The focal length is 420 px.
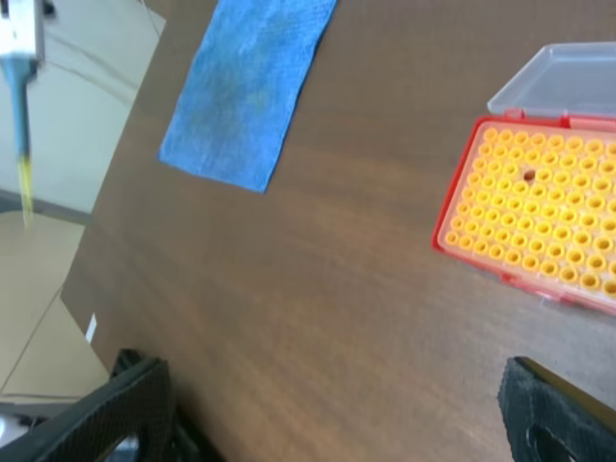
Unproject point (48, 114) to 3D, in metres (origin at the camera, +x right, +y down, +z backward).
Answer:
(-0.877, -0.393, -1.476)

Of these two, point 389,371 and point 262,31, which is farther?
point 262,31

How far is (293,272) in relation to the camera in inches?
15.99

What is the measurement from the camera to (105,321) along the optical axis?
673 millimetres

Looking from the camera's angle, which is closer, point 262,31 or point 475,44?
point 475,44

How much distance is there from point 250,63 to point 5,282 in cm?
113.4

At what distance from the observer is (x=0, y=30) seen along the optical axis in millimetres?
327

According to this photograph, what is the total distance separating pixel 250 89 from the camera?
53.9 centimetres

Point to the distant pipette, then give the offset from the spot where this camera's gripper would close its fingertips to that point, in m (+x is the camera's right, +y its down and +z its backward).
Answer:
(16, 64), offset (-0.222, -0.154, -0.225)

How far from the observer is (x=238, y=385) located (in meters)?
0.42

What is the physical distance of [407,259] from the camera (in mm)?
321

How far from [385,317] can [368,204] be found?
0.10m

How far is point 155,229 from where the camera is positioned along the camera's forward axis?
0.63 m

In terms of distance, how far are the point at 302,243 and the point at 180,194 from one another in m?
0.27

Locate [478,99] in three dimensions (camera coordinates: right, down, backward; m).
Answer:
(0.130, -0.101, -0.314)

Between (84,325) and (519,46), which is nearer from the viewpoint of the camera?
(519,46)

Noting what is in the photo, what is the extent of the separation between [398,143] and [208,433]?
1.126ft

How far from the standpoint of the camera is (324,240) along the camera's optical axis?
0.39 metres

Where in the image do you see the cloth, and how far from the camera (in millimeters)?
(248, 89), 544 millimeters

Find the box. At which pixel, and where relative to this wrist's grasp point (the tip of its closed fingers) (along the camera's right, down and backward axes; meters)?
(594,225), offset (0.128, -0.034, -0.089)
